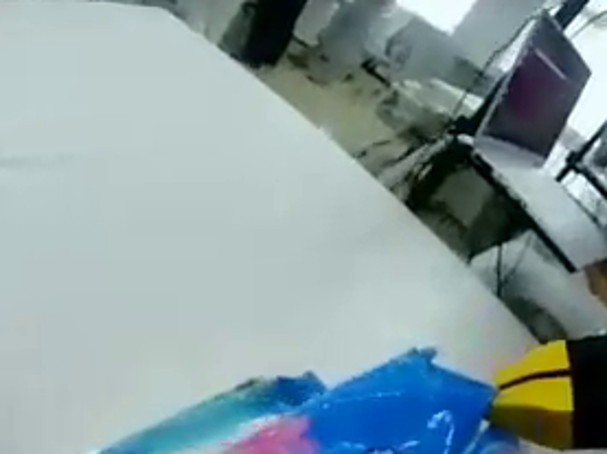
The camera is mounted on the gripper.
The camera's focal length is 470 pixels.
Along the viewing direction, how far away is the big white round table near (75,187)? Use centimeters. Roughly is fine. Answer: Looks like 37 centimeters.
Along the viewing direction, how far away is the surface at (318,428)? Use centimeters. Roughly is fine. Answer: Looks like 13 centimeters.
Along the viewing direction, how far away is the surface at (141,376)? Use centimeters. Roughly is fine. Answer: Looks like 26 centimeters.
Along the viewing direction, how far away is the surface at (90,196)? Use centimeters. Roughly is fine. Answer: Looks like 37 centimeters.
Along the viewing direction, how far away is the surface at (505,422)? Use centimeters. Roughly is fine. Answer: Looks like 17 centimeters.
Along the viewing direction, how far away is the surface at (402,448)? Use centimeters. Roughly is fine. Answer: Looks like 13 centimeters.
